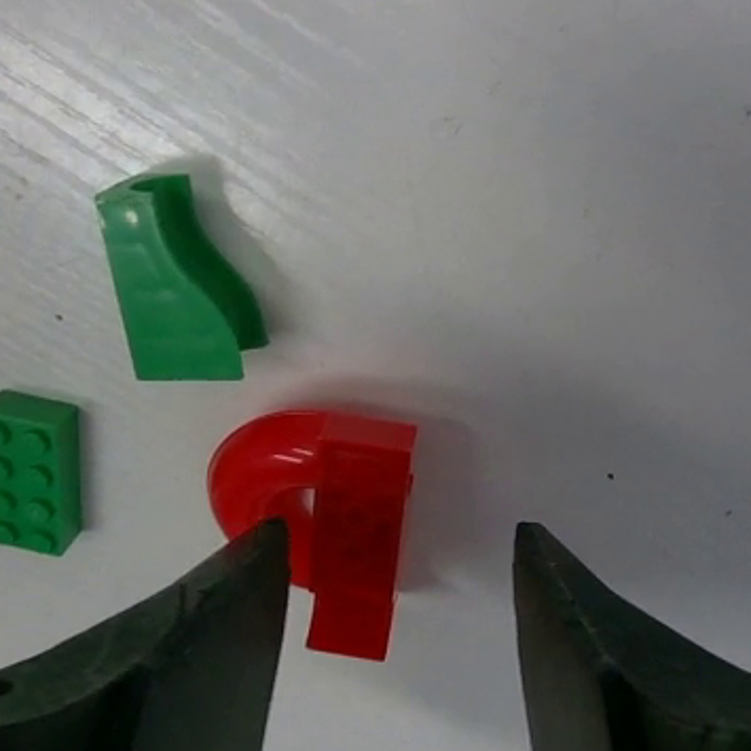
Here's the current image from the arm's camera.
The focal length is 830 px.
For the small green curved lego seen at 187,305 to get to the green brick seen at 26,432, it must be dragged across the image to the left.
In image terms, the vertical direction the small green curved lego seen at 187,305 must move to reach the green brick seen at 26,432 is down.
